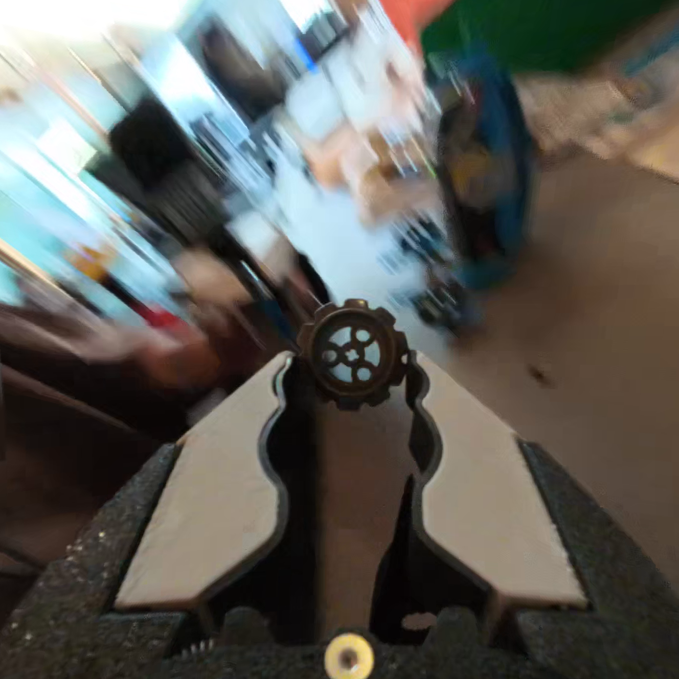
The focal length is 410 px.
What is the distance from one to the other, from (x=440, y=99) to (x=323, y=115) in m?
1.069

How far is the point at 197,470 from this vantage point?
0.272 feet

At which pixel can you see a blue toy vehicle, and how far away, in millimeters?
(485,182), 274 millimeters

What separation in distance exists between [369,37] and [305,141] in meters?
0.403

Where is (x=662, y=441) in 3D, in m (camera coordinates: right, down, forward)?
(0.139, 0.045, 0.167)

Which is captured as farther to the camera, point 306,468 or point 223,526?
point 306,468

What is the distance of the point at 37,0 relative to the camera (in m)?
4.755

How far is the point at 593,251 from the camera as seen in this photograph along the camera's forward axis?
10.64 inches

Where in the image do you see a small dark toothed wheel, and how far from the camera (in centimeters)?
(353,355), 14.7 centimeters

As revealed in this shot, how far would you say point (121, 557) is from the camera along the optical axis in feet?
0.213

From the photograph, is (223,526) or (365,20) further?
(365,20)

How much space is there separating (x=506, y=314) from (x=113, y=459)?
358 mm

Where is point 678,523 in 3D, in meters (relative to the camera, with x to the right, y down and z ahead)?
(0.129, 0.071, 0.144)

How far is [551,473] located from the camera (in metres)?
0.080

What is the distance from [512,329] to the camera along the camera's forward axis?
0.267 meters

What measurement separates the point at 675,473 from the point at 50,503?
0.413 metres

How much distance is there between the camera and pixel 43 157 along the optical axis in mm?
5110

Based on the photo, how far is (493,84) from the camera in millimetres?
251
